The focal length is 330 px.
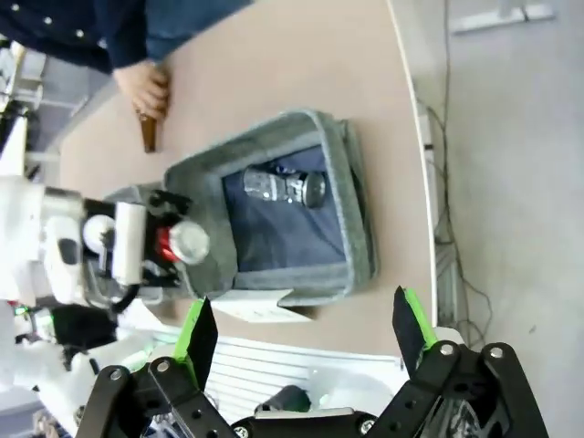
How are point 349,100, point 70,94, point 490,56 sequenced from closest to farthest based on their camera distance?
point 349,100, point 490,56, point 70,94

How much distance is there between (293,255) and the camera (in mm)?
494

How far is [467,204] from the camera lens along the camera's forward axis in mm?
1093

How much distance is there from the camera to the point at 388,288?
0.424 meters

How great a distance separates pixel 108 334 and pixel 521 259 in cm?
237.0

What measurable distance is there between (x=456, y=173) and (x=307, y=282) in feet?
2.958

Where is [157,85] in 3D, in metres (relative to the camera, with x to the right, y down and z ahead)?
(-0.285, -0.296, 0.624)

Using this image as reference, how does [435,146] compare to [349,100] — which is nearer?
[349,100]

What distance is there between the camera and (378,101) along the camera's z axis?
0.417m

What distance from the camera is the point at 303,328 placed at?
49.7 centimetres

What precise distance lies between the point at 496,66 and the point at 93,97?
3331 mm

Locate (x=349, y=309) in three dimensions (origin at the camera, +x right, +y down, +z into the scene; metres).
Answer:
(0.081, 0.119, 0.456)

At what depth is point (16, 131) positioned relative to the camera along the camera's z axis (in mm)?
1646

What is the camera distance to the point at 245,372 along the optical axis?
0.763 metres

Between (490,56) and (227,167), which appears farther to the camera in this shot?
(490,56)

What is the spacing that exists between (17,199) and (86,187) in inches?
28.38

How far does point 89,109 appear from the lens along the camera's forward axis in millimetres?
2776

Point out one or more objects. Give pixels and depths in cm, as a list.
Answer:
- brown bottle (146, 136): 63.3 cm
